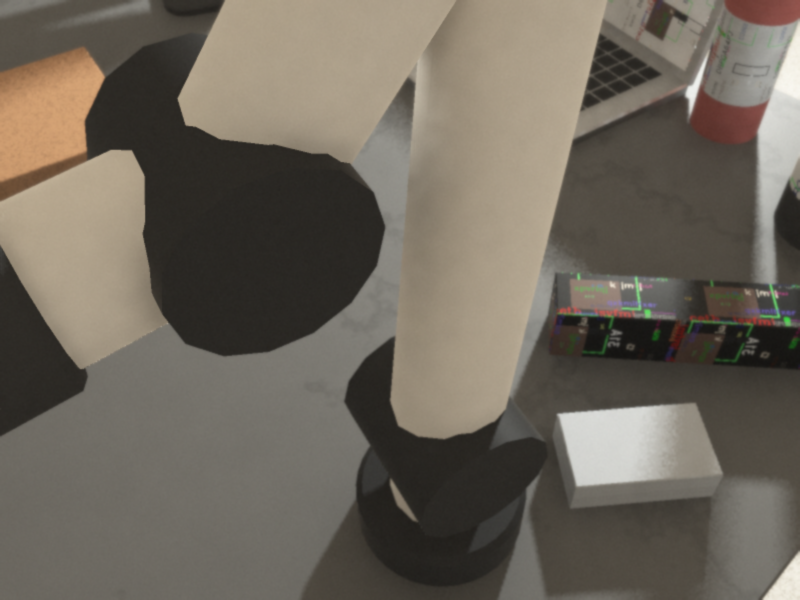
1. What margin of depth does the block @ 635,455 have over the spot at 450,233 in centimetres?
That's about 19.6 cm.
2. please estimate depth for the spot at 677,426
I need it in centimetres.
Its depth is about 51.8 cm.
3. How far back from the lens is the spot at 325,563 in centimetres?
Depth: 49.2 cm.
